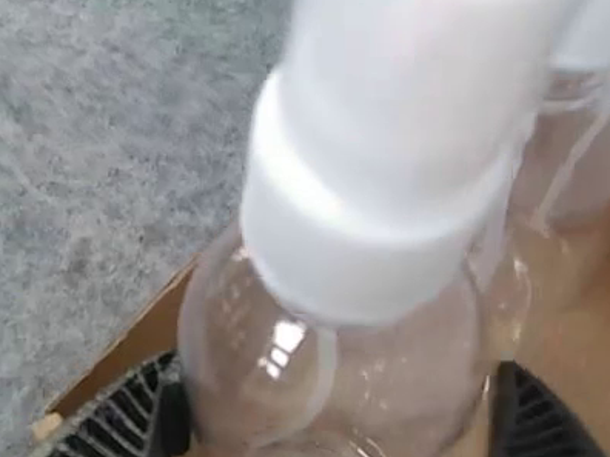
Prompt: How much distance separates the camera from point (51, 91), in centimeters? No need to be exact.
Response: 28 cm.

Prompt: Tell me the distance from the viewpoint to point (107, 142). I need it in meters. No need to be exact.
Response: 0.27 m.

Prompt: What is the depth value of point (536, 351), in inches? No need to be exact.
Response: 9 in.

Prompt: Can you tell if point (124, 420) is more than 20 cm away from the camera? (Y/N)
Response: N.

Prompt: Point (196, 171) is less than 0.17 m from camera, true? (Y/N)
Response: N.

